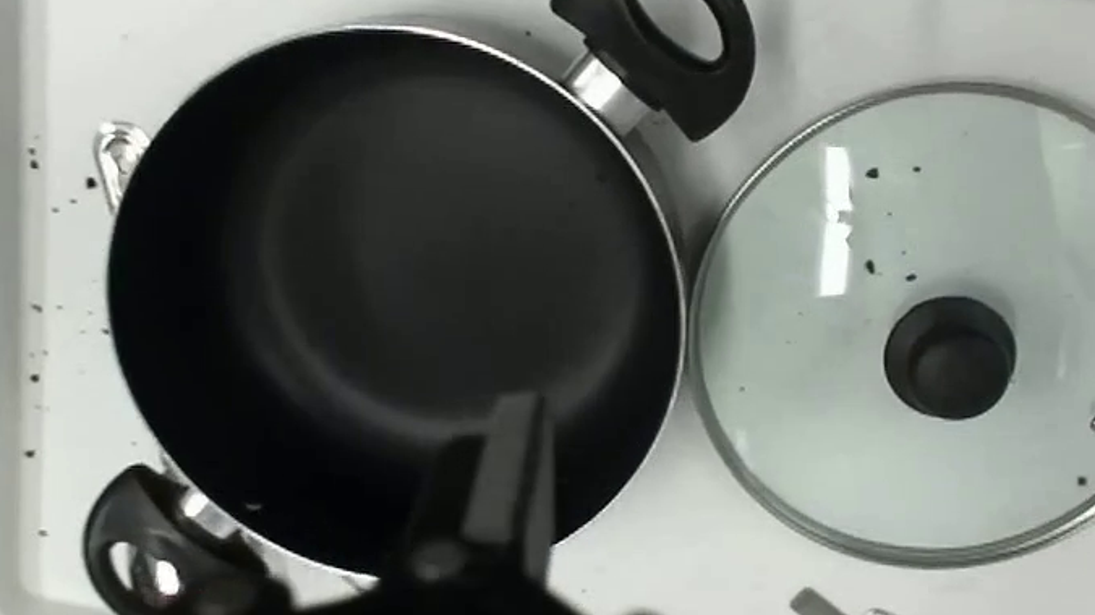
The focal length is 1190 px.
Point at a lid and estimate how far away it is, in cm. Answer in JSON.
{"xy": [825, 405], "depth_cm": 60.6}
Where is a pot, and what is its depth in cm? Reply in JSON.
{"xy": [420, 225], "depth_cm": 60.6}
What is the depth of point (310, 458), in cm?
61.4
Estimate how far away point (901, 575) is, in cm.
64.3
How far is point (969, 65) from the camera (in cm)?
54.8
